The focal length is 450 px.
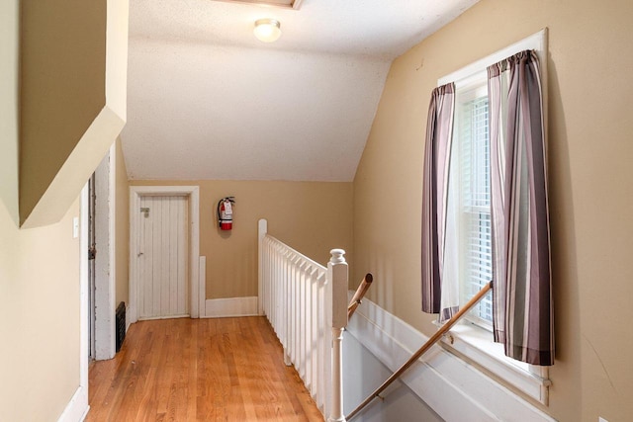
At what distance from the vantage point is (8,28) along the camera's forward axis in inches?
62.4

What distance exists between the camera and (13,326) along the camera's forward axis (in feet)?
5.60

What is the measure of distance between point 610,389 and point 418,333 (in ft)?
5.26

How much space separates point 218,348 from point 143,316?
135 centimetres

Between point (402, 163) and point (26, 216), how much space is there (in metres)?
2.68

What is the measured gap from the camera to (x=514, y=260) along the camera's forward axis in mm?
2148

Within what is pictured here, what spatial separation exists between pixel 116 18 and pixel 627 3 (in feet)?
6.50

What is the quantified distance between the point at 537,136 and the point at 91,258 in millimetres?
3326

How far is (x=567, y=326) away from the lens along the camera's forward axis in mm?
2002

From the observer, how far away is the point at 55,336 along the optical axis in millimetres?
2219

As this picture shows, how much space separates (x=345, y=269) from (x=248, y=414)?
3.88 feet

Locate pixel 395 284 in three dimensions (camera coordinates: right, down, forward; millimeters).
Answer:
(655, 610, 3775)

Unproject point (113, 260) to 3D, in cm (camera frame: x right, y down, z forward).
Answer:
(-169, 41, 377)

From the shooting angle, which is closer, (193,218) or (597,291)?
(597,291)

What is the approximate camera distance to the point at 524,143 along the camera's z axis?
2104mm

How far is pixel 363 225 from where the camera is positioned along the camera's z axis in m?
4.72

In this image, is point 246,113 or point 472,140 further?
point 246,113

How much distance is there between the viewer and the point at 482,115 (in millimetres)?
2875

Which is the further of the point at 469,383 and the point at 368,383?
the point at 368,383

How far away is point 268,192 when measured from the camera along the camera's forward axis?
5.00m

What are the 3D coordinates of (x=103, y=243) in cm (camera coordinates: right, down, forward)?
(-173, 27, 368)

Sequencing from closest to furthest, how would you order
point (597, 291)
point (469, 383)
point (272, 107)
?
point (597, 291) < point (469, 383) < point (272, 107)

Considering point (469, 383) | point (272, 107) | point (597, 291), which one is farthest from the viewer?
point (272, 107)
